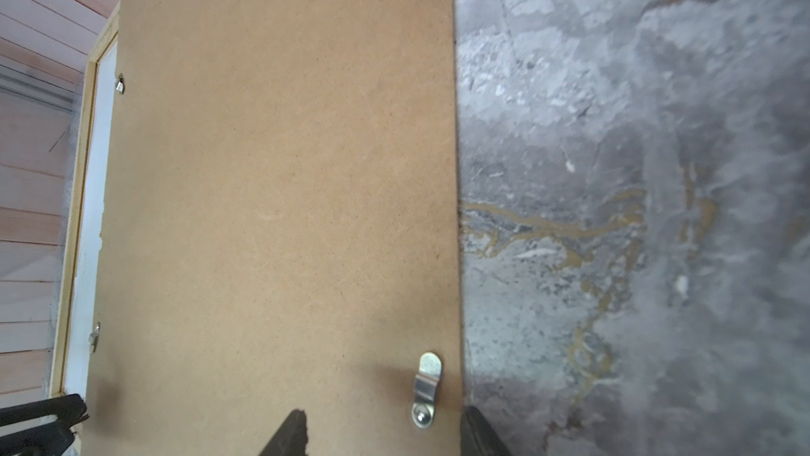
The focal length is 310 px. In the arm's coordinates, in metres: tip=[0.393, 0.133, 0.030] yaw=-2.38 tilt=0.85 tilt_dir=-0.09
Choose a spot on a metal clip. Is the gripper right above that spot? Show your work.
Metal clip: pixel (425, 390)
Going straight down, the gripper lands at: (404, 411)
Offset right in the image ≈ 0.008 m
Offset up in the image ≈ 0.007 m
Image right, in the arm's axes = (cos(yaw), sin(yaw)) = (cos(-2.38), sin(-2.38)) = (-0.724, -0.690)
Image up, in the arm's axes = (-sin(yaw), cos(yaw)) = (0.690, -0.724)
Move = offset right · image right + offset up · image up = 0.008 · (-0.724, -0.690) + 0.007 · (0.690, -0.724) = (-0.001, -0.011) m
Goal = tip + move = (0.393, 0.133) + (-0.001, -0.011) = (0.392, 0.122) m
Length of the move = √((-0.001)² + (-0.011)²) = 0.011 m
Lined up (within 0.02 m)? 0.011 < 0.02, so yes
